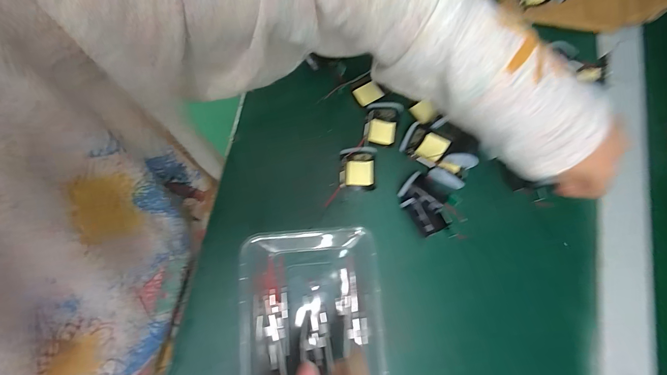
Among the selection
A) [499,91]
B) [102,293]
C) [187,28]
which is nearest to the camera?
[187,28]

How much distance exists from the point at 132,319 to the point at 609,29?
22.48 inches

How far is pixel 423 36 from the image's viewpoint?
0.674ft

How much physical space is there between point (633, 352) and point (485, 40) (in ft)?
1.051

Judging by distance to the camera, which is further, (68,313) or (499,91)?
(499,91)

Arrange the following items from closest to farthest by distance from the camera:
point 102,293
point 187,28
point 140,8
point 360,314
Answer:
point 140,8 → point 187,28 → point 102,293 → point 360,314

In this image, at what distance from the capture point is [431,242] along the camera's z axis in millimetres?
321

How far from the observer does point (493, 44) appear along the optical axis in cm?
20.8

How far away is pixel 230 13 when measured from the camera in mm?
177

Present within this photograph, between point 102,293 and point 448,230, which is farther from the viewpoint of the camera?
point 448,230

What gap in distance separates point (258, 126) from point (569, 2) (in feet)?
1.288

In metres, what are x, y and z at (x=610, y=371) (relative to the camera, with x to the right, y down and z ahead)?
(0.259, 0.172, 0.292)

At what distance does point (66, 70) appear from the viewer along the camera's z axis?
16.4 cm

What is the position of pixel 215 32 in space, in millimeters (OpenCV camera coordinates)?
(-70, -92, 185)

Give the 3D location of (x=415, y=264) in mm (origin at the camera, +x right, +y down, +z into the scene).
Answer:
(84, 79, 320)

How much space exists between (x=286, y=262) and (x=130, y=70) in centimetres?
20.6

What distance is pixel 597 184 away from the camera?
0.894 feet

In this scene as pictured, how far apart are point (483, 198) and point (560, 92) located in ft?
0.444

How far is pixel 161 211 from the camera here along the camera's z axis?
0.242 m

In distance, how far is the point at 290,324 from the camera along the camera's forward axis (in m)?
0.290

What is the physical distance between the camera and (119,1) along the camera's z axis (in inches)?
5.71

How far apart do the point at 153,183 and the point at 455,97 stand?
23.2 centimetres

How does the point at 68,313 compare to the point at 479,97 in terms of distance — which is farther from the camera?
the point at 479,97
